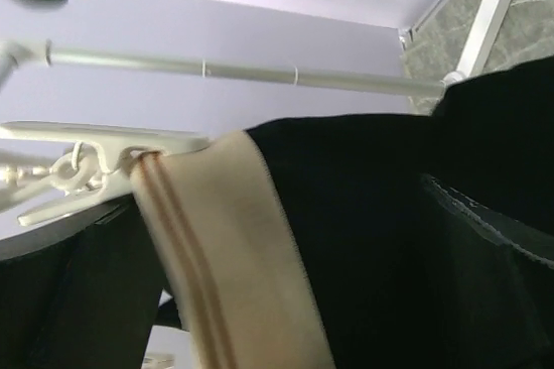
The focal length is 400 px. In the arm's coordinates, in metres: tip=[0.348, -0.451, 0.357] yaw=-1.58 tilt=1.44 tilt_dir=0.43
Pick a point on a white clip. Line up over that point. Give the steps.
White clip: at (92, 174)
Where the gripper would land: right of the picture
Offset right in the picture ≈ 0.019 m (measured parallel to the ground, though from here the point appears left of the landing spot)
Offset up in the picture ≈ -0.003 m
Picture right, in the arm's axes = (cos(yaw), sin(yaw)) = (cos(-1.58), sin(-1.58)) = (-0.009, -1.000)
Picture up, in the arm's axes = (-sin(yaw), cos(yaw)) = (1.000, -0.009)
Move = offset right · picture right + offset up · picture up = 0.019 · (-0.009, -1.000) + (-0.003) · (1.000, -0.009) = (-0.003, -0.019) m
Target = tip + move = (0.348, -0.451) + (-0.003, -0.019) = (0.345, -0.470) m
Distance to move = √((-0.003)² + (-0.019)²) = 0.019 m
Lined up before moving (within 0.02 m)? 0.019 < 0.02, so yes
